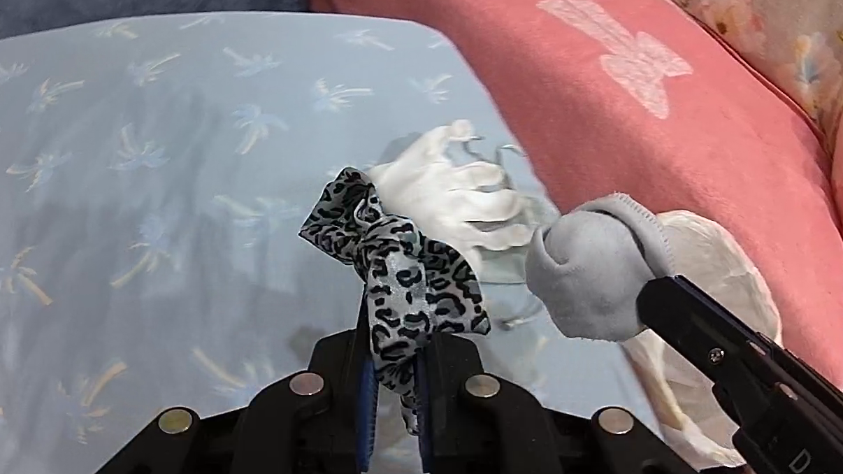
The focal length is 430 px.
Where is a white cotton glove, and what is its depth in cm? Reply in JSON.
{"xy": [446, 197], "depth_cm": 28.3}
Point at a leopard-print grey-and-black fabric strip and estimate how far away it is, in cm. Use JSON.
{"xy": [423, 289], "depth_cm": 10.4}
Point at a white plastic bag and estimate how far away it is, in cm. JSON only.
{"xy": [698, 431], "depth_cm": 21.9}
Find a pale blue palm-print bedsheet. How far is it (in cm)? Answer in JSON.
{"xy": [69, 247], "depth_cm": 20.5}
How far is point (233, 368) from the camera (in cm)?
20.0
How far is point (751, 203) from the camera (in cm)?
38.4
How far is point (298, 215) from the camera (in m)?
0.269
